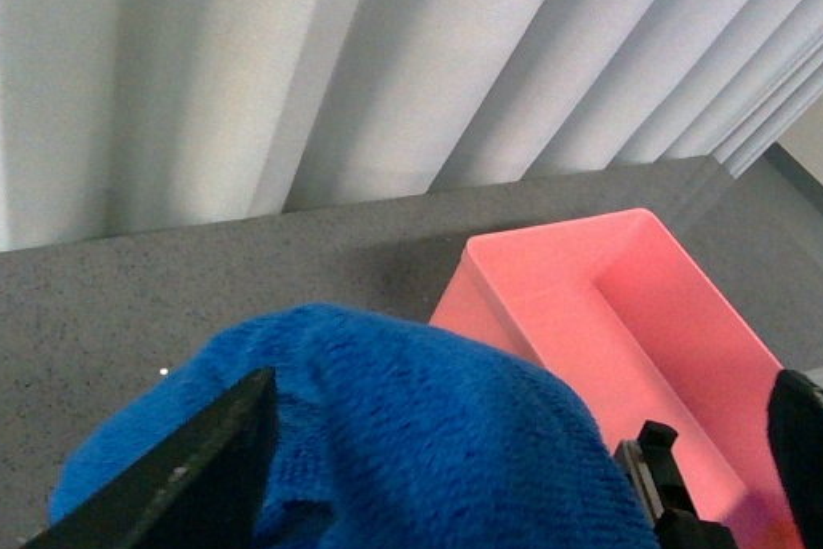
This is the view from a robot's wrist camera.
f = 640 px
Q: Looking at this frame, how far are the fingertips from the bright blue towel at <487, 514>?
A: approx. 0.019 meters
